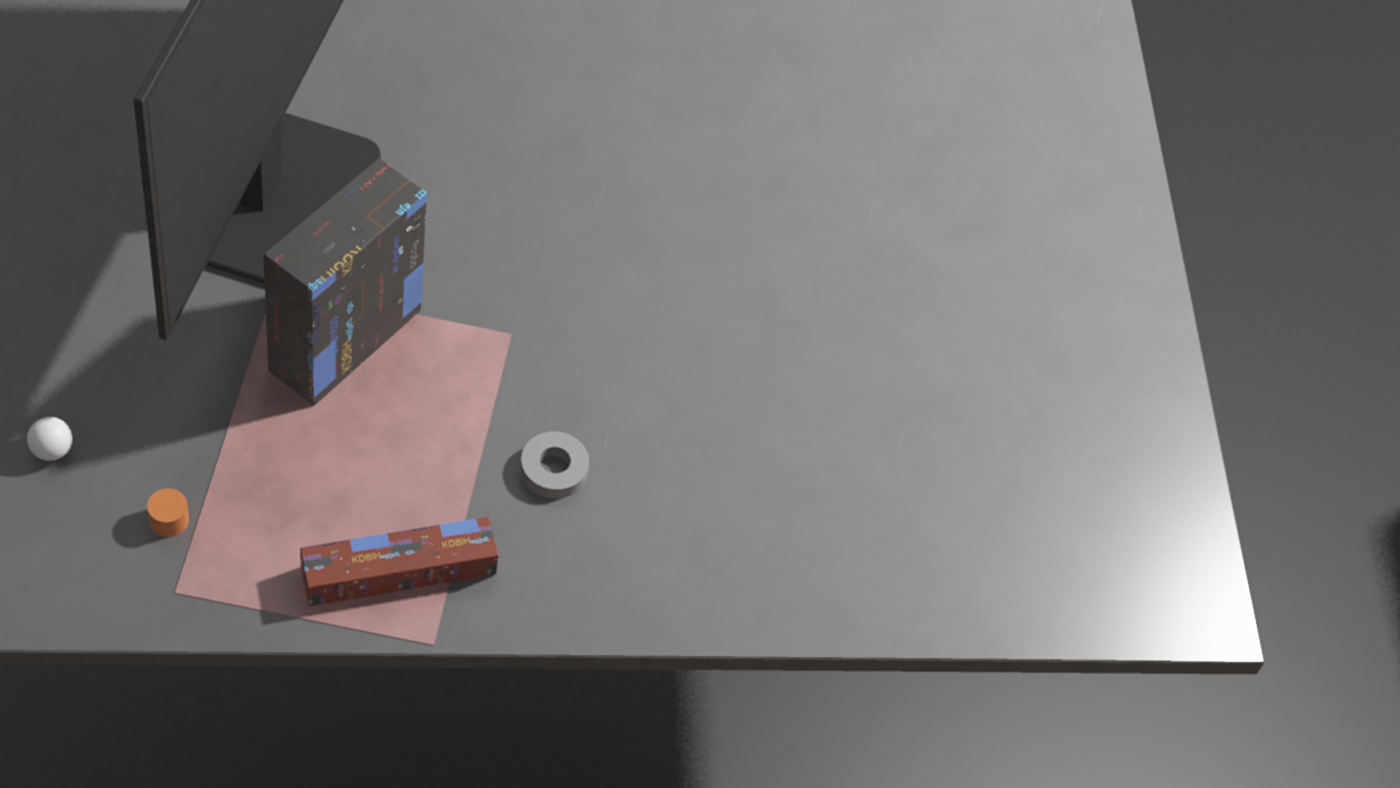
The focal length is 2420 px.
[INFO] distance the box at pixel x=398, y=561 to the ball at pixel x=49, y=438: 1.2 ft
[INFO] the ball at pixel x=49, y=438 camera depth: 7.8 ft
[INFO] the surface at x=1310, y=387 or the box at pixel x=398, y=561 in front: The box at pixel x=398, y=561
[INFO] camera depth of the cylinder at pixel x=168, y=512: 7.7 ft
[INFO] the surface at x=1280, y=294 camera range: 12.9 ft
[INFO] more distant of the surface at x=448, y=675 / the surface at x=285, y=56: The surface at x=448, y=675
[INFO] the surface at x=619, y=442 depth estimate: 8.2 ft
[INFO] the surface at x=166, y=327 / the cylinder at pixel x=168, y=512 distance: 0.6 ft
